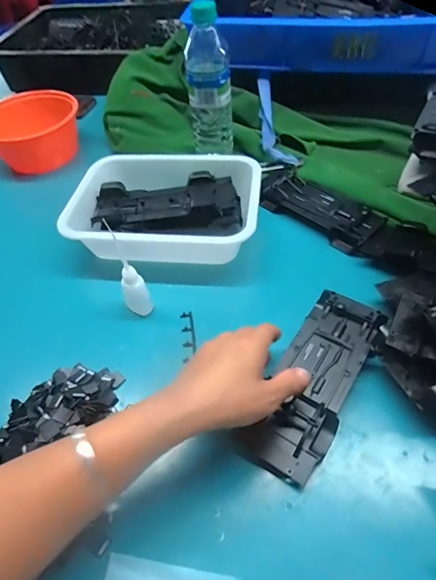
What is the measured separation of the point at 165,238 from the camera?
0.457m

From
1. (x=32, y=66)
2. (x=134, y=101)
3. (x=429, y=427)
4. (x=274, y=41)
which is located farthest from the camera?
(x=32, y=66)

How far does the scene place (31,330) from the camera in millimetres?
696

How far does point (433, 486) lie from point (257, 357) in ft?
0.572

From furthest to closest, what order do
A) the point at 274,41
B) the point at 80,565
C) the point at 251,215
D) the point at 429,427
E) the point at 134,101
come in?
the point at 134,101
the point at 274,41
the point at 251,215
the point at 429,427
the point at 80,565

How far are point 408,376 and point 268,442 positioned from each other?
13.8cm

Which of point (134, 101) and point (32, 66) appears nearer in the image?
point (134, 101)

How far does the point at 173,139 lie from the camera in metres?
0.668

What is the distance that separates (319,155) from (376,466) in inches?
18.52

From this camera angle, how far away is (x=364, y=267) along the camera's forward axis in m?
0.476

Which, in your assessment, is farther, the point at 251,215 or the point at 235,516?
the point at 251,215

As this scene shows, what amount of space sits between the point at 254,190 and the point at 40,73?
726 millimetres

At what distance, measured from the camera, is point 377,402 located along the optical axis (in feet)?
1.179

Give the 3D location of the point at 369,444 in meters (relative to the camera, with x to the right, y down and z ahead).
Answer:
(0.133, 0.135, 0.337)

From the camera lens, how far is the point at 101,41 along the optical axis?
0.800 metres

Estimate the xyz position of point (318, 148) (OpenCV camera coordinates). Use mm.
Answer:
(168, -237, 631)

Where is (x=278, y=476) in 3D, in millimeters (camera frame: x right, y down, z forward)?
(51, 158, 324)

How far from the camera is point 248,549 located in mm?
291

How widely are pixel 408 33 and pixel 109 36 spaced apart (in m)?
0.588

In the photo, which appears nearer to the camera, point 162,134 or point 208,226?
point 208,226

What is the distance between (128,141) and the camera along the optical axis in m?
0.662

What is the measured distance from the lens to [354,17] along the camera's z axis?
57.7 centimetres

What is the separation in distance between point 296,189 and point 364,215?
4.15 inches
